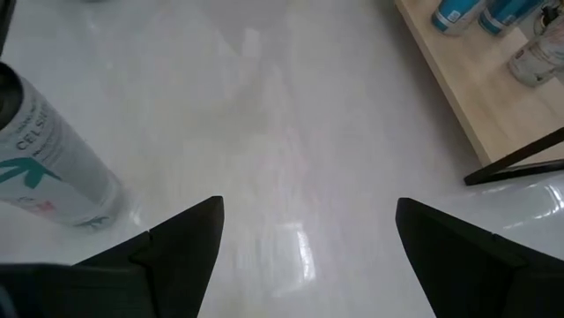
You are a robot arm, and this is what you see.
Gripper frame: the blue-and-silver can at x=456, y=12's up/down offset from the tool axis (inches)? up: 4.2
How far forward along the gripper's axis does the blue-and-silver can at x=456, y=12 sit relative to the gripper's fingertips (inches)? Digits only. 13.2
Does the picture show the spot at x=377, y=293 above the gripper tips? no
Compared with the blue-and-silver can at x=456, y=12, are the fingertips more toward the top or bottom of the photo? bottom
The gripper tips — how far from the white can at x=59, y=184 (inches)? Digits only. 6.3
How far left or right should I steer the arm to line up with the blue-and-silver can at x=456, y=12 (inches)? right: 8.6
